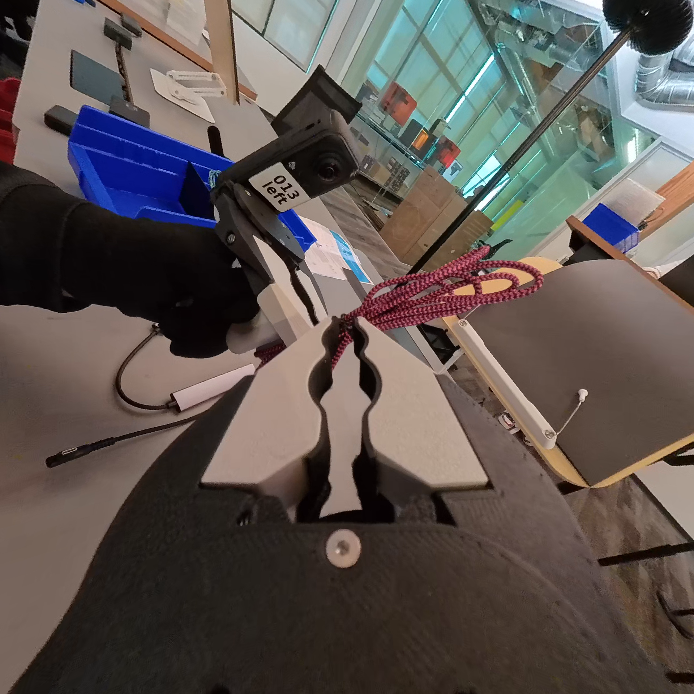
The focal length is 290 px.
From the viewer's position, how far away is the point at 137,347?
0.32 meters

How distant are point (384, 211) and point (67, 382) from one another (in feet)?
15.38

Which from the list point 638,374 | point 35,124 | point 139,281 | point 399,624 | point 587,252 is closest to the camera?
point 399,624

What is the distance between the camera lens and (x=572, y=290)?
0.49 metres

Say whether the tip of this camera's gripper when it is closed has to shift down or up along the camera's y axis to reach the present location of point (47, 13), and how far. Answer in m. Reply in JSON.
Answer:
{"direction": "up", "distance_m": 0.876}

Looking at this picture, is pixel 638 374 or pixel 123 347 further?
pixel 638 374

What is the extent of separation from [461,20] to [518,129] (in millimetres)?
1715

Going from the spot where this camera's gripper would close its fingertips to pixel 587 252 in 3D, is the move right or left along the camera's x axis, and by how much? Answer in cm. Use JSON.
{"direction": "right", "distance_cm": 115.7}

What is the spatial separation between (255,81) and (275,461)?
5.58 metres

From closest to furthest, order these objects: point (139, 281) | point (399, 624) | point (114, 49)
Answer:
point (399, 624) < point (139, 281) < point (114, 49)

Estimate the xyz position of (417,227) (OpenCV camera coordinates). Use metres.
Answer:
(0.824, -1.401, 3.415)

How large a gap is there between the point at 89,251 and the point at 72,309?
6.3cm

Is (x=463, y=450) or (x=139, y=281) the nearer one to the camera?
(x=463, y=450)

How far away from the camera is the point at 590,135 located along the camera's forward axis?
3894 mm

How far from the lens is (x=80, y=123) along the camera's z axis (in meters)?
0.39

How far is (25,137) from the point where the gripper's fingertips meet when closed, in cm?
62.4

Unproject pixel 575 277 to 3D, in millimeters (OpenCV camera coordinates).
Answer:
(395, -121, 503)

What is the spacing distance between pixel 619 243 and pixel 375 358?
1.82 meters

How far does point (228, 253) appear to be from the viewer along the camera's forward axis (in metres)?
0.20

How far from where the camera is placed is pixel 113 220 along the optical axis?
0.657 feet

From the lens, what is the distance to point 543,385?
415mm

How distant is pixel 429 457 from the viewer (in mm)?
69

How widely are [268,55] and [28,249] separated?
5.39m

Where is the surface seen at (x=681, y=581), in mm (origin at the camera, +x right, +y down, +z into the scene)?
(2772, 1947, 2415)

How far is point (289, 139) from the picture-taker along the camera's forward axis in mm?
200

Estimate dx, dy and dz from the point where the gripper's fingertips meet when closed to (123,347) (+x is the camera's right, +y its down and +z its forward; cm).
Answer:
(-24.1, 1.5, 16.0)

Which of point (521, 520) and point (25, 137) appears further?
point (25, 137)
